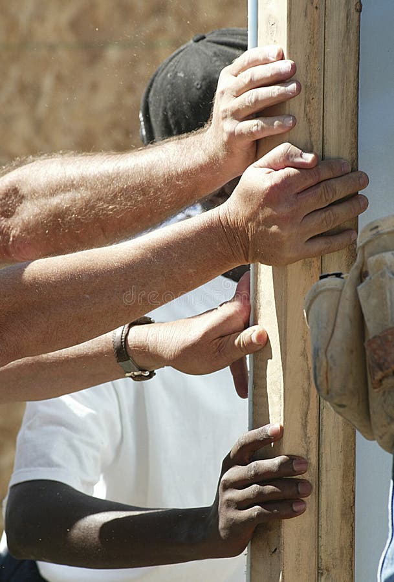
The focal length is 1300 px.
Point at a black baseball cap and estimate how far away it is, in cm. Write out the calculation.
Pixel: (187, 84)
Opposite edges: (142, 141), (233, 28)
Span in pixels = √((233 − 142)² + (141 − 28)²) = 145 px
Physical span ≈ 20.0 cm
Depth = focal length × physical span ÷ span in pixels = 1300 × 20.0 ÷ 145 = 179.3 cm
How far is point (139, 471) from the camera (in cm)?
172.8
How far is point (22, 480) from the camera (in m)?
1.664
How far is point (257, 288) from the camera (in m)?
1.299
